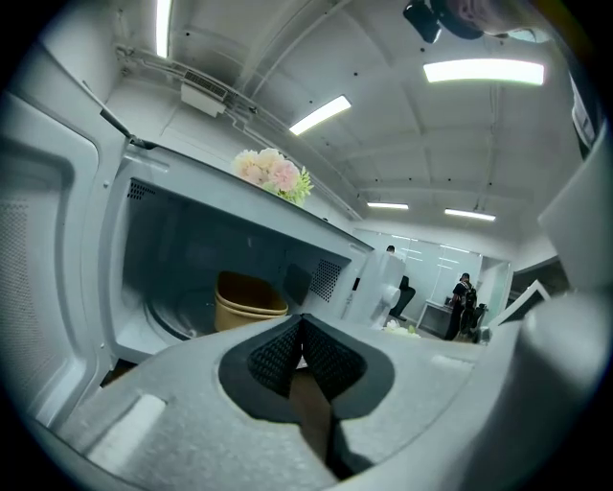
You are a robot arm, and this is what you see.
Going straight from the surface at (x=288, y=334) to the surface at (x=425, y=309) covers 450 centimeters.
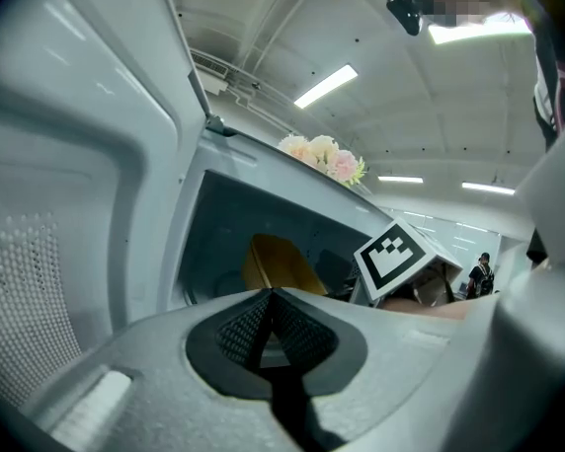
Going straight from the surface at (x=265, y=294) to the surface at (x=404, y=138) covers 455 centimeters.
